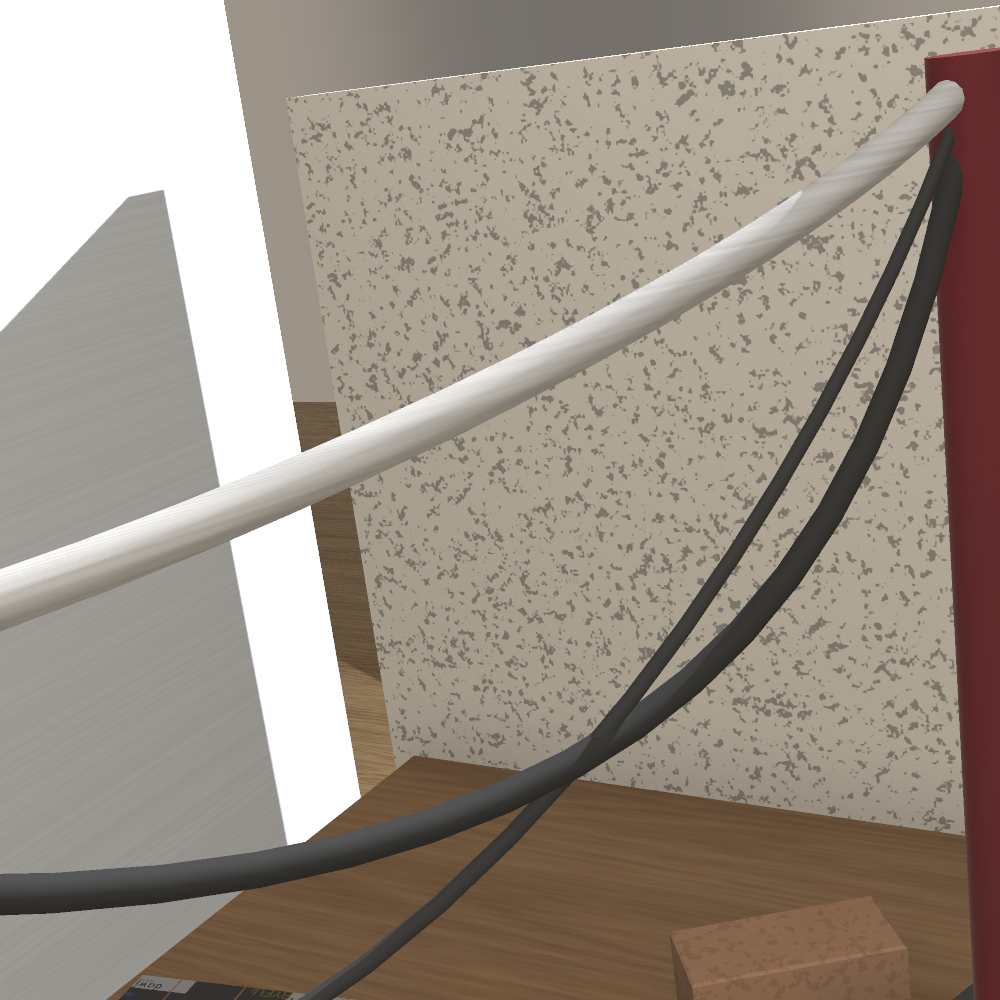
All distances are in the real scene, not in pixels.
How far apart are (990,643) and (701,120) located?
0.255 meters

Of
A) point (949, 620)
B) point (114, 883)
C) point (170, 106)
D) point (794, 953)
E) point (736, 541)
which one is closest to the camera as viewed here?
point (114, 883)

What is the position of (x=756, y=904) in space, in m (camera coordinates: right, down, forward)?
(0.094, 0.148, 0.568)

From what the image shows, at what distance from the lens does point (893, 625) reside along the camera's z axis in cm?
58.3

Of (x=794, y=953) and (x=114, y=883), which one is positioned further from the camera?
(x=794, y=953)

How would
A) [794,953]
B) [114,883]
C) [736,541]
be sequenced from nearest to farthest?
[114,883] < [736,541] < [794,953]

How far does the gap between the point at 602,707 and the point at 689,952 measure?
0.180 m

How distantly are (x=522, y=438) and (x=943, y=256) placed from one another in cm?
30.9

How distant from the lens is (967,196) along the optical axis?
350 millimetres

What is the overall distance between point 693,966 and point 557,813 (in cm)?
17.3

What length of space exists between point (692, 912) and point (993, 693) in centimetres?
21.8

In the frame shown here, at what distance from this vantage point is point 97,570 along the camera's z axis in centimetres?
22.4

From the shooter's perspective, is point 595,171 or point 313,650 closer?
point 595,171

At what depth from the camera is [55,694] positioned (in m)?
0.608

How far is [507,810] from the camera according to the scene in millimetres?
285

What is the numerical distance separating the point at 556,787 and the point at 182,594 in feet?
1.324

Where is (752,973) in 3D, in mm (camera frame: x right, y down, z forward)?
(78, 147, 479)

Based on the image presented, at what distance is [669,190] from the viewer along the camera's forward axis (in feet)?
1.889

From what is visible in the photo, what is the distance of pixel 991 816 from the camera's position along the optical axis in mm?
394

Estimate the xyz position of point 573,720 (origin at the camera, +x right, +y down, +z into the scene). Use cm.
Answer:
(3.2, 9.6, 67.4)

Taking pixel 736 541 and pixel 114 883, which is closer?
pixel 114 883

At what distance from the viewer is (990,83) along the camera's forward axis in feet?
1.124

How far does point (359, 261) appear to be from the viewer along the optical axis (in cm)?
65.8
